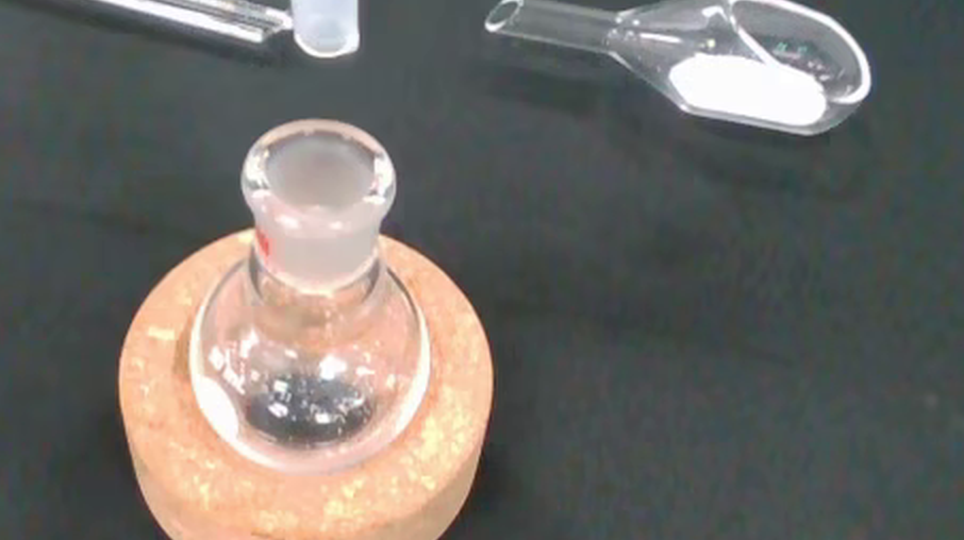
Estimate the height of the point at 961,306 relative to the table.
0 millimeters

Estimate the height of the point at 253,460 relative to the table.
32 millimeters

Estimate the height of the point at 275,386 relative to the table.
43 millimeters

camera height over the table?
266 millimeters

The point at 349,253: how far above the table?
75 millimeters

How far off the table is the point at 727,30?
19 millimeters

